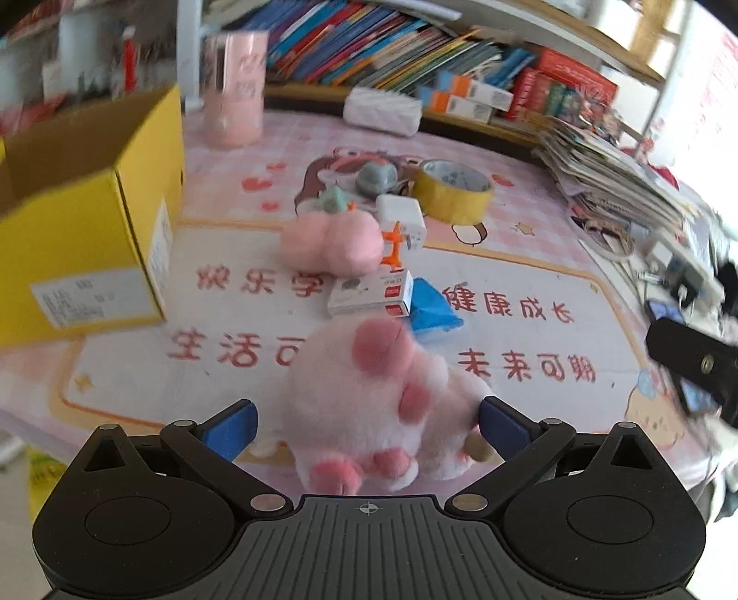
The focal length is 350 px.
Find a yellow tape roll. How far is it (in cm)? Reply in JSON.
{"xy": [452, 189], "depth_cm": 32.5}
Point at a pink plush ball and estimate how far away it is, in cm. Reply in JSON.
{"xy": [335, 243], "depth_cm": 22.6}
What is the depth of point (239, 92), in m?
0.339
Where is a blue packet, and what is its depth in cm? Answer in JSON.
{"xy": [431, 307], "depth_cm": 22.8}
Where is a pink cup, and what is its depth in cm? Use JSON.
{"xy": [235, 88], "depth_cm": 33.3}
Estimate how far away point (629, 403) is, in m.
0.237
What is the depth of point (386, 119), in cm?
47.8
